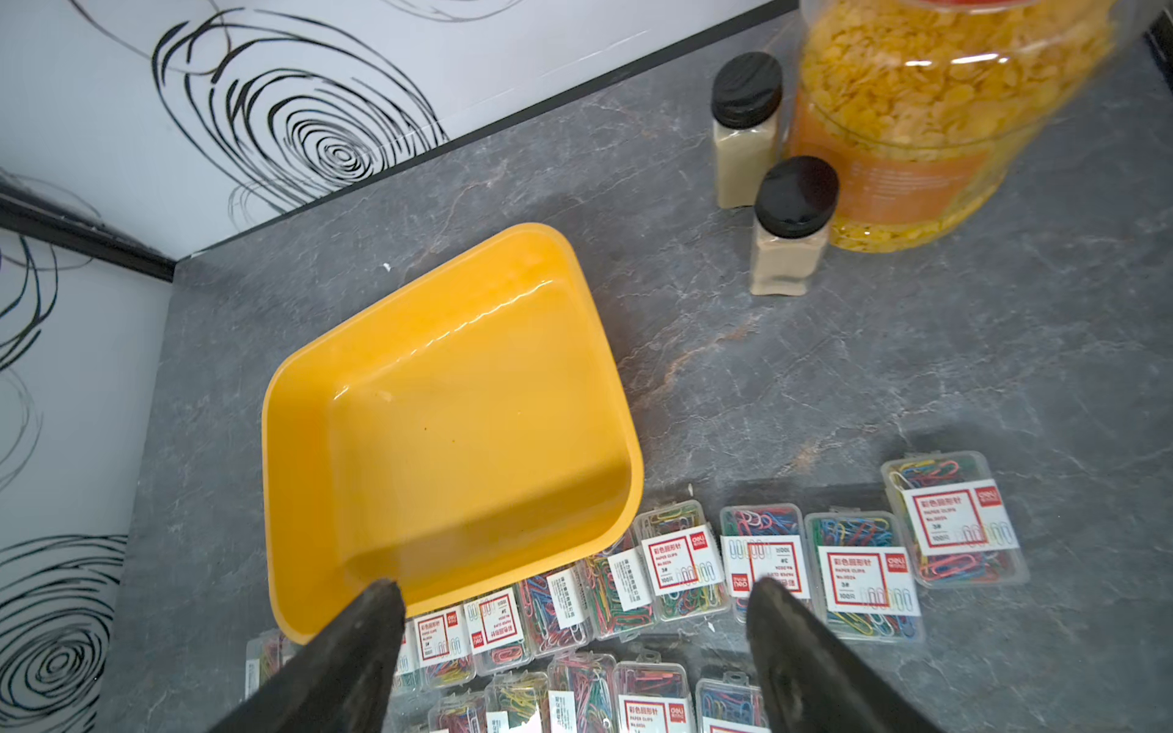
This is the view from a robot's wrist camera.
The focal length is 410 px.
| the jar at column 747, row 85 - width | 0.042 meters |
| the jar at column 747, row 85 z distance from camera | 0.257 meters |
